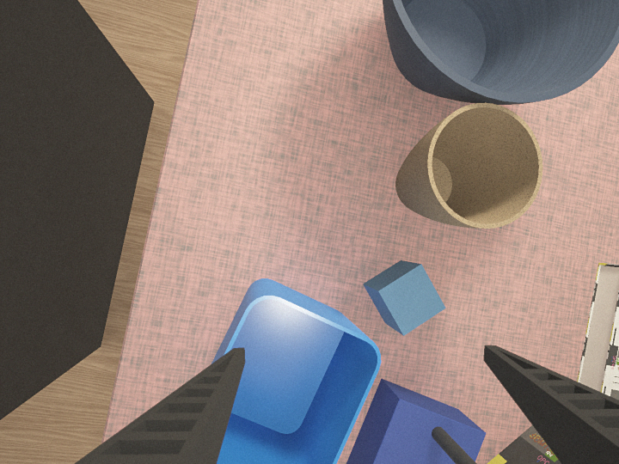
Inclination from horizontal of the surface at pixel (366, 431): 90°
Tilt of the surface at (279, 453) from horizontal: 90°
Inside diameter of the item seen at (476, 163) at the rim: 7.2 cm
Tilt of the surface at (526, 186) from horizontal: 88°
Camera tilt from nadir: 9°
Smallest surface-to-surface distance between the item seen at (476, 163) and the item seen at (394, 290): 3.3 cm
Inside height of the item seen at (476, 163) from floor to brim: 7.9 cm
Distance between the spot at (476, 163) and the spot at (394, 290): 11.7 cm
